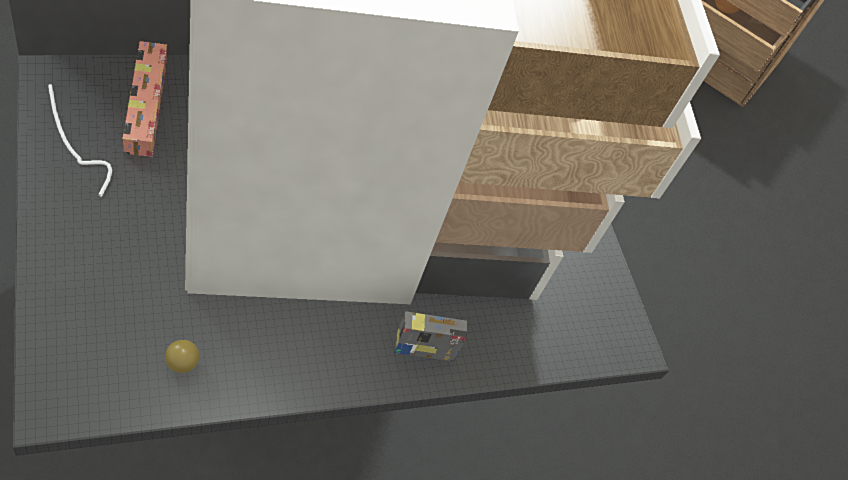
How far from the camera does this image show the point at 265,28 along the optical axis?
0.915m

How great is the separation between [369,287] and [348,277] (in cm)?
4.1

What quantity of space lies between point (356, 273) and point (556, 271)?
0.345 m

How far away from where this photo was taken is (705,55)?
1.014 metres

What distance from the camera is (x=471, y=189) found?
1.332m

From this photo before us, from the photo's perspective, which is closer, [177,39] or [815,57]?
[177,39]

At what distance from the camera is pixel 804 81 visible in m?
3.079

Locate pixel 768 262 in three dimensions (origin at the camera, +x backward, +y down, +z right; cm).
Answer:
(-259.1, 6.2, 95.0)

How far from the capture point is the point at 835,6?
336.1cm

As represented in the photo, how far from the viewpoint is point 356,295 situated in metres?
1.342

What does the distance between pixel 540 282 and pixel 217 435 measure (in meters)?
0.924

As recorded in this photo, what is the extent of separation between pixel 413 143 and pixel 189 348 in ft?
1.340

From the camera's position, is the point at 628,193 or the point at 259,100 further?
the point at 628,193

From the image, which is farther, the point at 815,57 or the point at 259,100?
the point at 815,57

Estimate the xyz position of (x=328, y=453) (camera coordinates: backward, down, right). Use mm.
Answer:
(-2007, 456, -204)

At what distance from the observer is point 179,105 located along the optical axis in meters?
1.491

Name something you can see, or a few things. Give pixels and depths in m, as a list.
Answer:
- ball [182,356]: 1.206 m

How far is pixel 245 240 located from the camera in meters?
1.209
